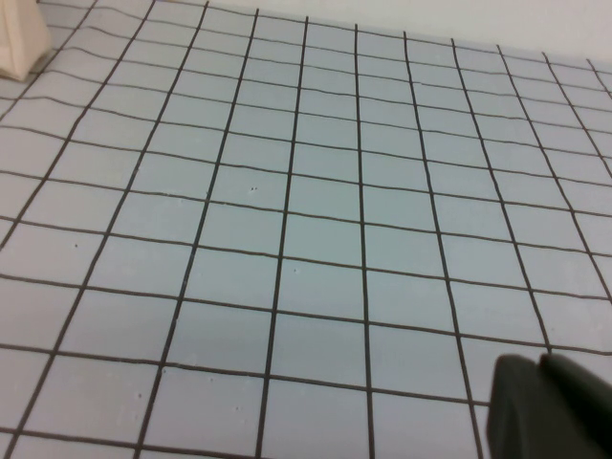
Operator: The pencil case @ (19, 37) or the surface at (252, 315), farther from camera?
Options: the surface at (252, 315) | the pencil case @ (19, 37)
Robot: the pencil case @ (19, 37)
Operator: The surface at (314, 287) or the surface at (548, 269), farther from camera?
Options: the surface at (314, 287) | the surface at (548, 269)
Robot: the surface at (548, 269)
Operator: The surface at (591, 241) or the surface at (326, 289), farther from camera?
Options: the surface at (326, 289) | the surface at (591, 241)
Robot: the surface at (591, 241)
